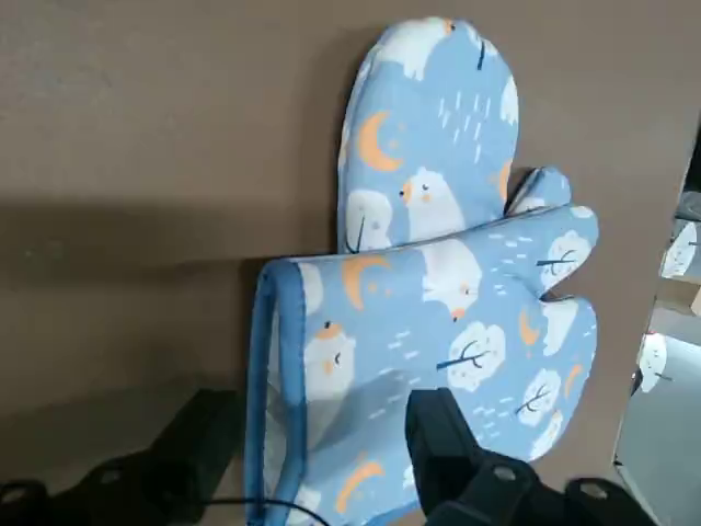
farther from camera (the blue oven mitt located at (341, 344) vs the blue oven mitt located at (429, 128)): blue oven mitt located at (429, 128)
